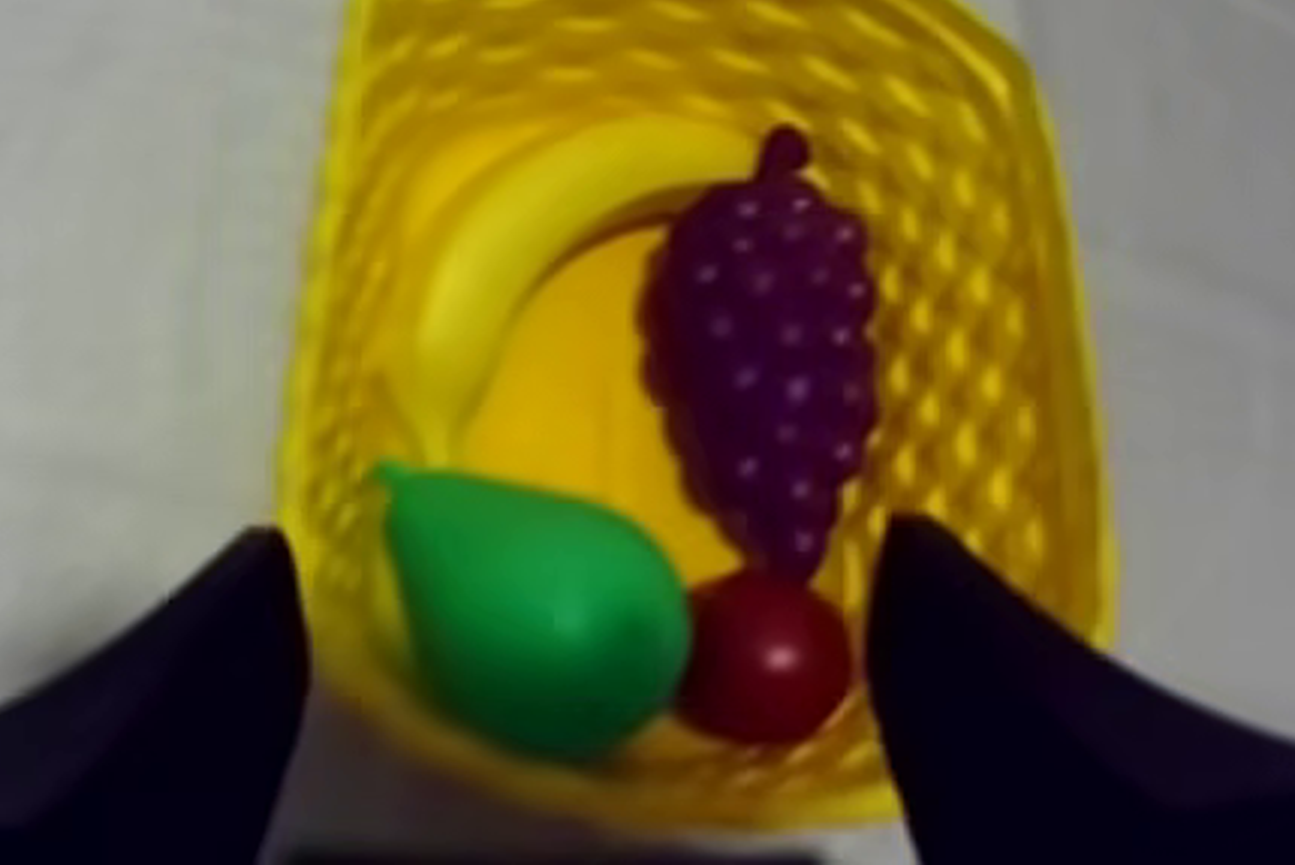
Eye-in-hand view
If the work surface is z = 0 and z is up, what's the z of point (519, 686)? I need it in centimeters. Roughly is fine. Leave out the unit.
10

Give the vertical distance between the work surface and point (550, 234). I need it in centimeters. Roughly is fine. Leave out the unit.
3

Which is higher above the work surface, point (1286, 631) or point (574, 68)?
point (574, 68)

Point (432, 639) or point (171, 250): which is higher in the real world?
point (432, 639)

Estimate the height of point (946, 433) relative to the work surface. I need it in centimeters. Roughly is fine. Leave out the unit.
5

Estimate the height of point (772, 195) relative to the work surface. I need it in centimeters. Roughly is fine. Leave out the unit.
5

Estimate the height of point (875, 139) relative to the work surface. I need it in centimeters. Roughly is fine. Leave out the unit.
5

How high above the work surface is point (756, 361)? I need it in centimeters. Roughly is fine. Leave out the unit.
4

